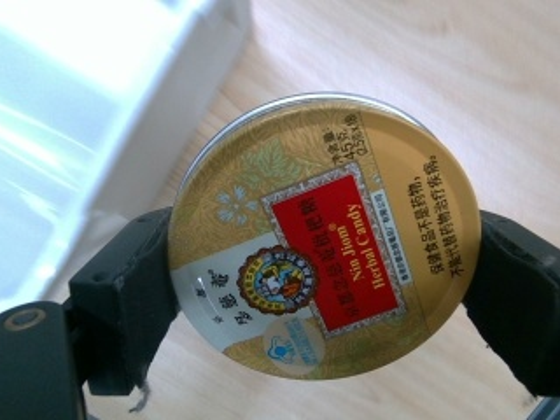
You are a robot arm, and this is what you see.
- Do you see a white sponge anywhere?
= No
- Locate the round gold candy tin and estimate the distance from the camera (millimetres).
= column 322, row 235, 80 millimeters
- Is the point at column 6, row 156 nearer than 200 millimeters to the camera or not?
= No
